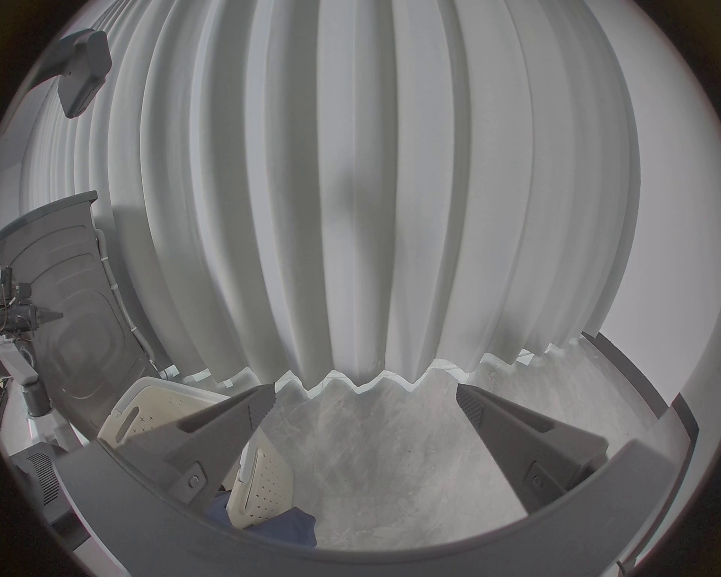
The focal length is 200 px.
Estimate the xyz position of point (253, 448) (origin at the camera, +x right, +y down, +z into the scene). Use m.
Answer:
(-0.175, 0.262, 0.238)

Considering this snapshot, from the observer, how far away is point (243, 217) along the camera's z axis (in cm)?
46.1

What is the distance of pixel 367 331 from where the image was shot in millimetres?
590

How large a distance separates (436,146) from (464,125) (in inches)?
4.83

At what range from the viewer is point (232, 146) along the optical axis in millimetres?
368

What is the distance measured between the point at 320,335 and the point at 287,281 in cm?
23.4

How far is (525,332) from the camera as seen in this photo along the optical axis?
630 millimetres

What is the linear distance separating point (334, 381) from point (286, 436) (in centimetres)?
27.6

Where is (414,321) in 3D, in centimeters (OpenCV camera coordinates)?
(16.6, 10.3, 59.1)

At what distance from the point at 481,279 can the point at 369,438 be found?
616 millimetres

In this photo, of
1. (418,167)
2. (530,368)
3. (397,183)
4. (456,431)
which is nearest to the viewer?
(418,167)

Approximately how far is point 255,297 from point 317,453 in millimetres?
516

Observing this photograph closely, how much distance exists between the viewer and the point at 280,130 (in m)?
0.336

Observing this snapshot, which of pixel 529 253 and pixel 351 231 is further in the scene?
pixel 529 253

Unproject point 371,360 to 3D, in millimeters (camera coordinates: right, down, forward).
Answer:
(36, 251, 659)

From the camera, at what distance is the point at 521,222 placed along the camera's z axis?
1.416ft

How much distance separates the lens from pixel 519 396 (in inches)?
23.04

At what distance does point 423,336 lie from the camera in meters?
0.588

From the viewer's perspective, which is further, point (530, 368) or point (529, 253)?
point (530, 368)

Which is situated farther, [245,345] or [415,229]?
[245,345]

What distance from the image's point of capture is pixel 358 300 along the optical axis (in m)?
0.528

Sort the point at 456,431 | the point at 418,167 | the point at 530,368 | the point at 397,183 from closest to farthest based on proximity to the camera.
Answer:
the point at 418,167 → the point at 397,183 → the point at 456,431 → the point at 530,368

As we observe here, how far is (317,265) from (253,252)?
193 mm
